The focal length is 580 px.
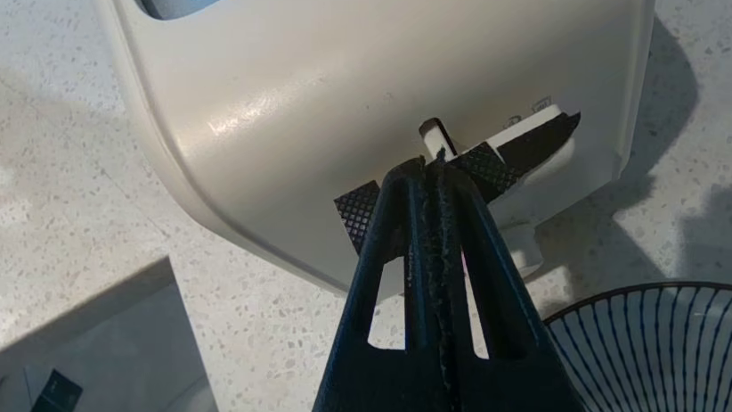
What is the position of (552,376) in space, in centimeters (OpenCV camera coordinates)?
(2.5, 2.3, 7.7)

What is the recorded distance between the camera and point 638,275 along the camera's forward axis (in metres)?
0.244

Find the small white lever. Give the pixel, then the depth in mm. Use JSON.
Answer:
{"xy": [434, 134], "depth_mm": 126}

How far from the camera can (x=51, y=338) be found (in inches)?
13.41

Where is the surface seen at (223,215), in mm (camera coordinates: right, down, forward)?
(-33, 2, 133)

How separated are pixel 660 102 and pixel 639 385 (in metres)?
0.125

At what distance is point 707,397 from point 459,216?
174 millimetres

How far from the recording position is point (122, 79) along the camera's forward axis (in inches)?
5.45

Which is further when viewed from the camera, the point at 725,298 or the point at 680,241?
the point at 680,241

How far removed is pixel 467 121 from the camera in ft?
0.421

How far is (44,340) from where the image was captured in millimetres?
340

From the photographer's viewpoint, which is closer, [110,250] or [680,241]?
[680,241]

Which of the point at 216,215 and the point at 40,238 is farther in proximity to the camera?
the point at 40,238

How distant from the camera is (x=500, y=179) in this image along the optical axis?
0.126 m

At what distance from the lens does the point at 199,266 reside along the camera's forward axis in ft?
1.009

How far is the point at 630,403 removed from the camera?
0.739ft

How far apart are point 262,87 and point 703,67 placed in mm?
222

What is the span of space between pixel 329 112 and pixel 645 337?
171 mm
